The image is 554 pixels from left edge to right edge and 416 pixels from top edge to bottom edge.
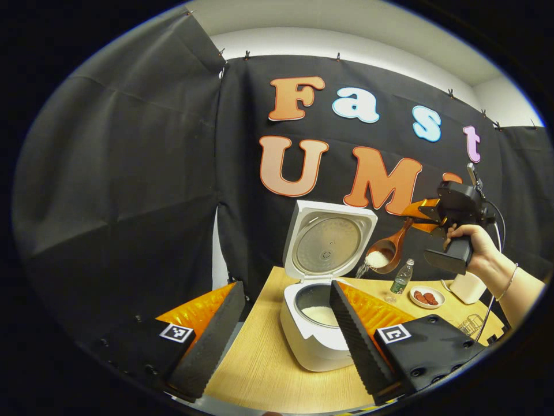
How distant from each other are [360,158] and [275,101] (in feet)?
1.721

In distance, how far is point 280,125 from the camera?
80.2 cm

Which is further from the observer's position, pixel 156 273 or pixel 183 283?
pixel 183 283

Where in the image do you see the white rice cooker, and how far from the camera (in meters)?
(314, 346), 0.226 meters

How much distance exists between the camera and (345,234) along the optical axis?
0.447m

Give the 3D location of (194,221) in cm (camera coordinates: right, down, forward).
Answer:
(-36.8, 6.7, 75.7)

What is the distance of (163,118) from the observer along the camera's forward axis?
48.2 centimetres

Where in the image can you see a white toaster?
(467, 286)

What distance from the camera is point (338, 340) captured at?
0.713 feet

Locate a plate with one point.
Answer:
(438,298)

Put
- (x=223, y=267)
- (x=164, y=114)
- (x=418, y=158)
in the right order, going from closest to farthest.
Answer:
(x=164, y=114) → (x=418, y=158) → (x=223, y=267)

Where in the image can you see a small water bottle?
[402,277]

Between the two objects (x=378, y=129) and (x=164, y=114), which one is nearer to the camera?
(x=164, y=114)

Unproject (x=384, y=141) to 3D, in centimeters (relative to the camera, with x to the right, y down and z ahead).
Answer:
(48.9, -35.3, 69.4)

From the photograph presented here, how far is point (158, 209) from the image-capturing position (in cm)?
52.5

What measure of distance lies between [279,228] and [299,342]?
67.6 cm

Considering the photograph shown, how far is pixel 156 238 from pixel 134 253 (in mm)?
113

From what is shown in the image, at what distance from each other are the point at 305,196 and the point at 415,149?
2.033 feet

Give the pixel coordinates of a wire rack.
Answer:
[470,325]

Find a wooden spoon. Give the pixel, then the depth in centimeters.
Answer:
[386, 253], 32.2 centimeters

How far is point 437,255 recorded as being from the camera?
17.2 centimetres

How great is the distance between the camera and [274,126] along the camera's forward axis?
31.90 inches

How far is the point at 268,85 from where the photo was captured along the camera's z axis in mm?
772
